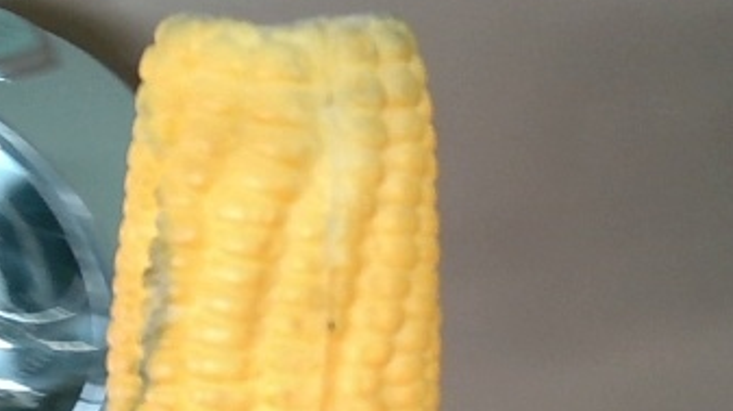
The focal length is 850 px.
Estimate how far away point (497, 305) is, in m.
0.495
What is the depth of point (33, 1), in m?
0.460
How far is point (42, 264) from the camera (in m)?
0.450
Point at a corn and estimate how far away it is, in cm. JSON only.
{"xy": [275, 335], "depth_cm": 10.9}
